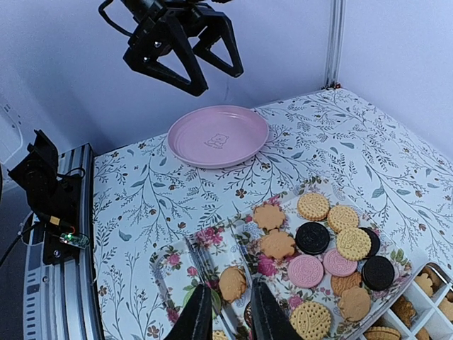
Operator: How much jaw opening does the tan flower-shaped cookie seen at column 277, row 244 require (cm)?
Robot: About 4.4 centimetres.
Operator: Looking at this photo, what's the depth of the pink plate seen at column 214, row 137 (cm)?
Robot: About 48.4 centimetres.
